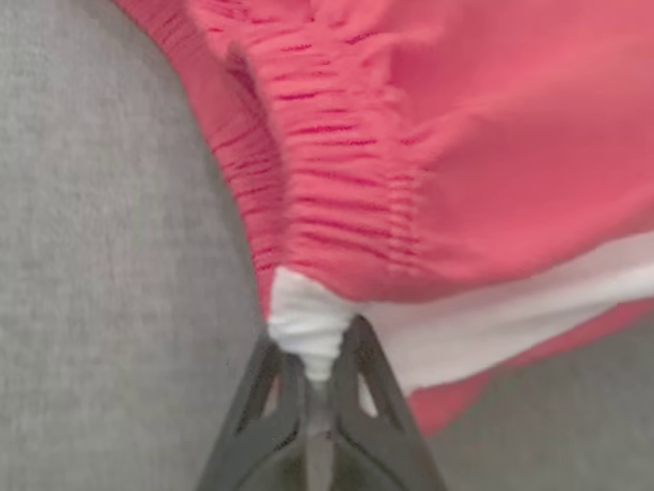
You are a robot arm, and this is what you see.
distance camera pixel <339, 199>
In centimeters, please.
11 cm.
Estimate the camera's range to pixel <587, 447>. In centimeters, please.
17 cm.
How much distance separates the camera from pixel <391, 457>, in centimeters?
8 cm.
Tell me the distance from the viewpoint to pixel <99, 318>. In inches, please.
6 in.
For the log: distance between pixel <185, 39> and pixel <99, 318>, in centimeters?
8 cm.
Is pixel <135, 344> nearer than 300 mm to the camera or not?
Yep.
